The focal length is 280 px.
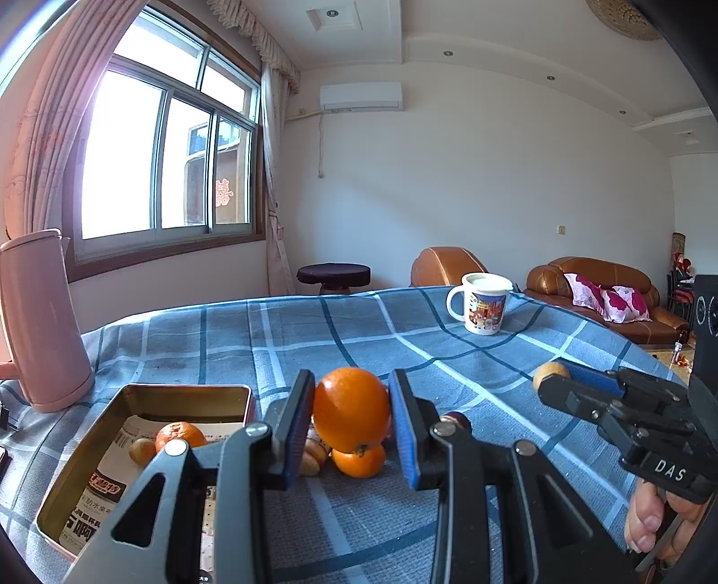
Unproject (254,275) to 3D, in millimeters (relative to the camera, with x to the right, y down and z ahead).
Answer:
(-814, -268, 2201)

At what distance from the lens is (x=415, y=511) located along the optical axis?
0.494 feet

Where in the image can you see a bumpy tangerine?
(180,435)

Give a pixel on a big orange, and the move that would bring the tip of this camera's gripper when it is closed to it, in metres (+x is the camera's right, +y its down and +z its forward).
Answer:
[351, 409], offset (0.000, 0.005, -0.027)

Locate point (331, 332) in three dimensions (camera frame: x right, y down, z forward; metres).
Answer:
(-0.031, 0.039, 0.434)

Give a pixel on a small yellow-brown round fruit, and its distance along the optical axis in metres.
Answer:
[549, 370], 0.125 metres

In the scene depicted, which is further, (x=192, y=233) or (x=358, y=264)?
(x=358, y=264)

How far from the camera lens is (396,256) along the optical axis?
2504mm

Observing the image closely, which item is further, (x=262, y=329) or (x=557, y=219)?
(x=557, y=219)

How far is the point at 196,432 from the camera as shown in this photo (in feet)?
0.599

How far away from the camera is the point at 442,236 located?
2377 mm

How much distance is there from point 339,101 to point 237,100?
93.9cm

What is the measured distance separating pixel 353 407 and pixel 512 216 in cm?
276.1

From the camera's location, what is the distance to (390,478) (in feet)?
0.603

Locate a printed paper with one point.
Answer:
(97, 499)

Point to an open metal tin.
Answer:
[81, 472]

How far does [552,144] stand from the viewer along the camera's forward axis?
188.1 centimetres

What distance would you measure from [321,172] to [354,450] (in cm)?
265.6

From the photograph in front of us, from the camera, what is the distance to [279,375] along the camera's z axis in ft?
1.055

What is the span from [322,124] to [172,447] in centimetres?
284.0

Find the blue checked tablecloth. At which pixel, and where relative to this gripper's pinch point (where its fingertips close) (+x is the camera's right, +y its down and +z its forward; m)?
(314, 342), offset (-0.054, 0.017, 0.279)

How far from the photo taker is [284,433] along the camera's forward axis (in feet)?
0.248

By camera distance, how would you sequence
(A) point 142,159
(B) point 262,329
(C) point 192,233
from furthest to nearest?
(C) point 192,233 > (A) point 142,159 > (B) point 262,329
